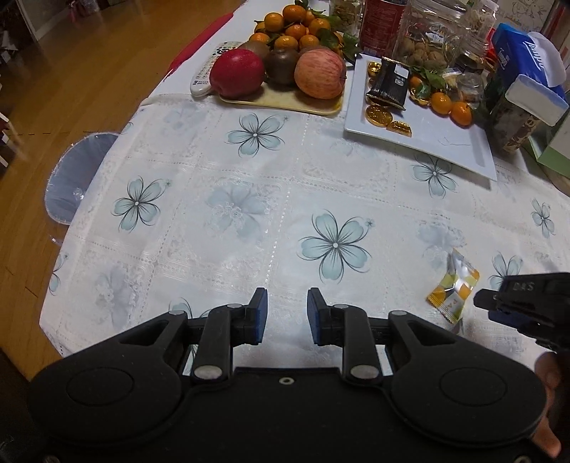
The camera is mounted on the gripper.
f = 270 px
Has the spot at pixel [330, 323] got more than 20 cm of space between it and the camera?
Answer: No.
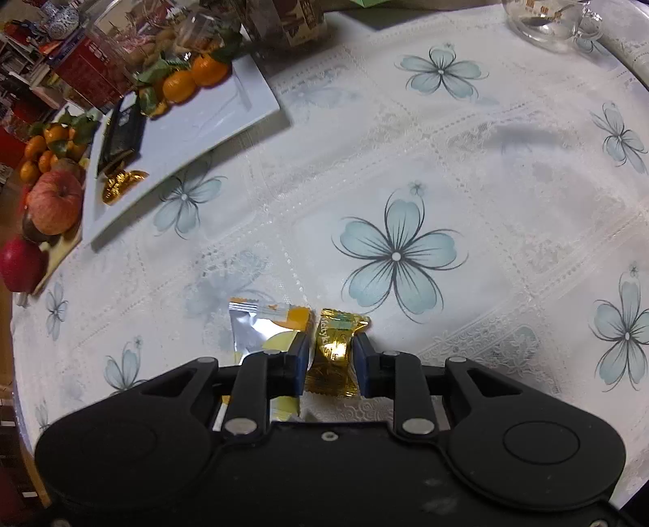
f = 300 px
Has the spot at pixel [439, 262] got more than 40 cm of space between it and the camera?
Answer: No.
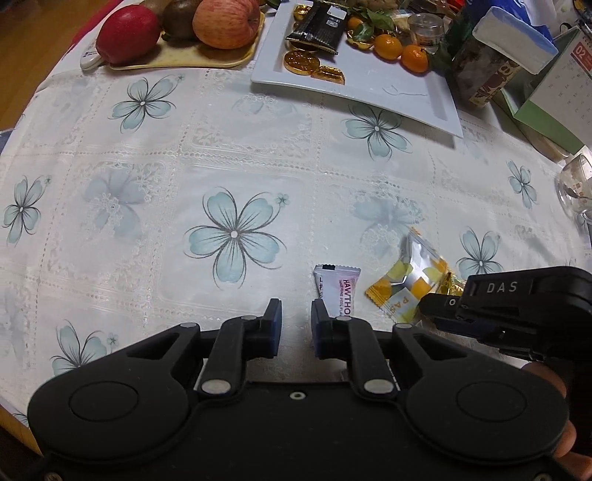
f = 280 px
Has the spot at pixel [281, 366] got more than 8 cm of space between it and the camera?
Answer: Yes.
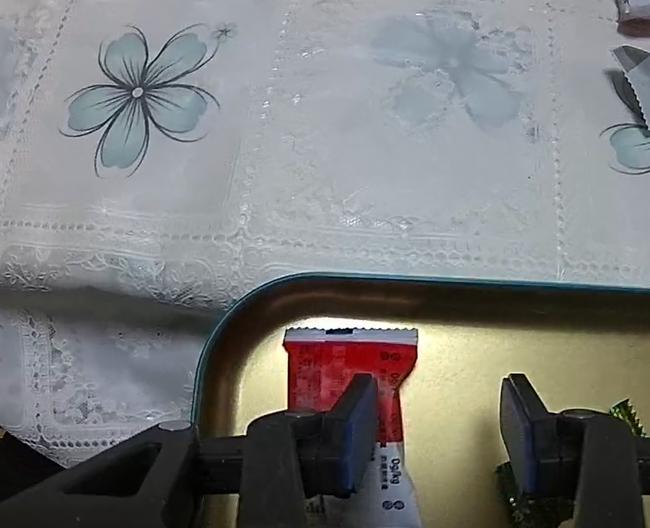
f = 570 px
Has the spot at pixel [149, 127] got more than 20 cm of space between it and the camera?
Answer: Yes.
